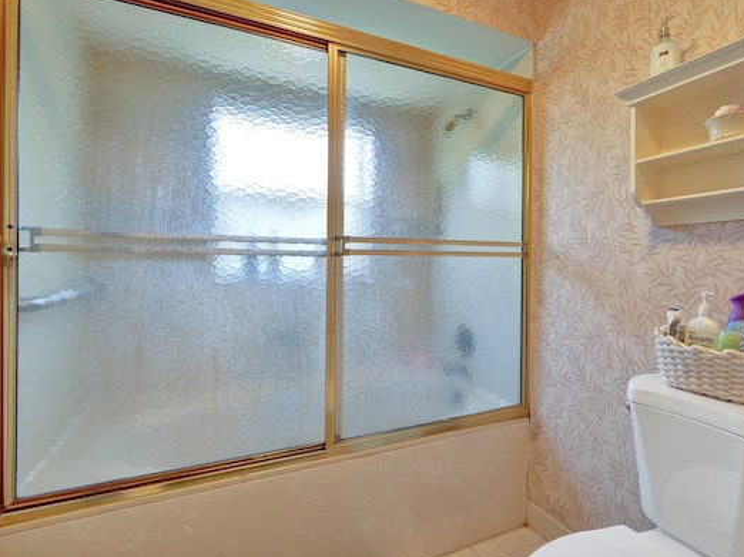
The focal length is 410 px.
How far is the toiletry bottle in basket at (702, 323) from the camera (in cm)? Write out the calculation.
Endpoints: (708, 290), (700, 346)
Physical size ≈ 14.2 cm
Size in the image = √((708 - 700)² + (346 - 290)²) = 57 px
Distance = focal length · physical size / size in the image = 410 · 14.2 / 57 = 102.1 cm
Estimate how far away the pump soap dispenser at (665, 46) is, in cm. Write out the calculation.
Endpoints: (665, 16), (665, 71)
Physical size ≈ 15.9 cm
Size in the image = 71 - 16 = 55 px
Distance = focal length · physical size / size in the image = 410 · 15.9 / 55 = 118.5 cm
